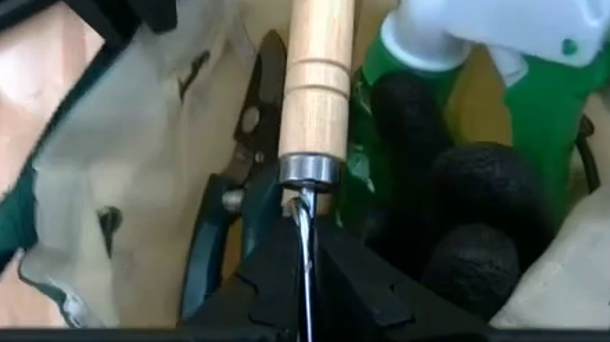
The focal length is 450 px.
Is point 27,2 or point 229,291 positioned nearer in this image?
point 229,291

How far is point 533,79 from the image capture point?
0.12 m

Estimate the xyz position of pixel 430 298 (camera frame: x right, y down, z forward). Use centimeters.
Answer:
(1.8, 1.9, 6.9)

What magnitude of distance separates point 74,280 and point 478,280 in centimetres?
10.4

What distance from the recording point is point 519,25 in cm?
10.9

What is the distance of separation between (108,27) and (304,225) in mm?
90

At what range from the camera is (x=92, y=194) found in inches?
5.27

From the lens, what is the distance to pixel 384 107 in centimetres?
13.1

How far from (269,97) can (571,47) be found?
103 millimetres

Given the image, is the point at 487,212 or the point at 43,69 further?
the point at 43,69

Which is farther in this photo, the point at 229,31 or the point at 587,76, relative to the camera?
the point at 229,31

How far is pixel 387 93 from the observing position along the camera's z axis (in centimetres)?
13.1

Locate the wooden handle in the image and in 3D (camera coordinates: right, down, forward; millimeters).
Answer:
[322, 32], at (4, -34, 112)

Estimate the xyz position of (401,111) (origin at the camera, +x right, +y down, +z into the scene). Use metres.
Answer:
(0.026, -0.017, 0.128)

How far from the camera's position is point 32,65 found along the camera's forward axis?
0.41m

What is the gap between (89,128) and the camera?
0.13 meters

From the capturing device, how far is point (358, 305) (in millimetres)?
68

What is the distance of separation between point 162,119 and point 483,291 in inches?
4.44
